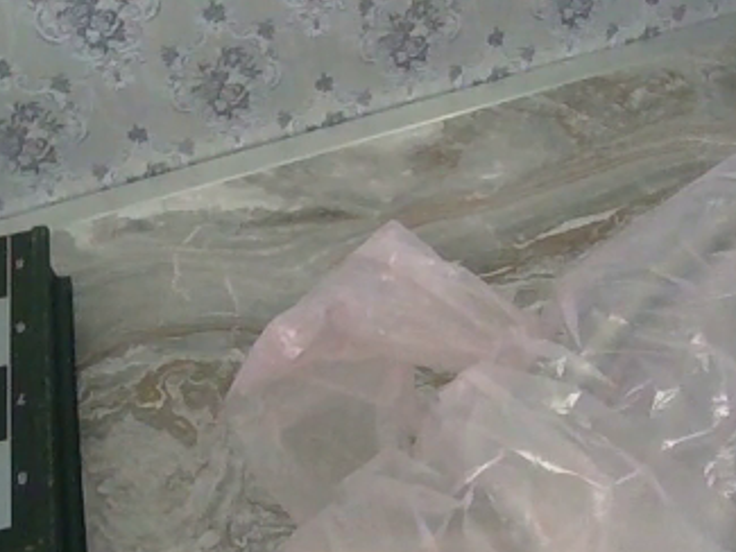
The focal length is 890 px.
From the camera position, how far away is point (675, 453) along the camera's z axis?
0.313 ft

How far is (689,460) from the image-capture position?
0.313 feet

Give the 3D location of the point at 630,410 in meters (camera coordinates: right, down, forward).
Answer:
(0.029, 0.015, 0.097)

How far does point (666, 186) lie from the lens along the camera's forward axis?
51.0 cm

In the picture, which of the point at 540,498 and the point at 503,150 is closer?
the point at 540,498

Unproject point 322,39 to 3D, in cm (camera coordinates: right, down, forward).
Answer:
(-2.6, -13.7, 53.1)

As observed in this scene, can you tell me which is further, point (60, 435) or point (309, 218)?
point (309, 218)

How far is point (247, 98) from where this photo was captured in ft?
1.774

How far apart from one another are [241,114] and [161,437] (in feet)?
0.714

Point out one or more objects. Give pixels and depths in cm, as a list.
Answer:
- liner bag [553,469]: 8.9 cm

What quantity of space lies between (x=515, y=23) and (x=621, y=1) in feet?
0.257

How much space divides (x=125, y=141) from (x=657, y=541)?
1.590 feet

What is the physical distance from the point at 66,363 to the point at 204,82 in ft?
0.616

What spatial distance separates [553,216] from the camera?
1.636 ft

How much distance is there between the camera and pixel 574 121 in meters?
0.549

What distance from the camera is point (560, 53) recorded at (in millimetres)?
609

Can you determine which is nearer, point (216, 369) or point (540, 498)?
point (540, 498)

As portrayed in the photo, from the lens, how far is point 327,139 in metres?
0.550
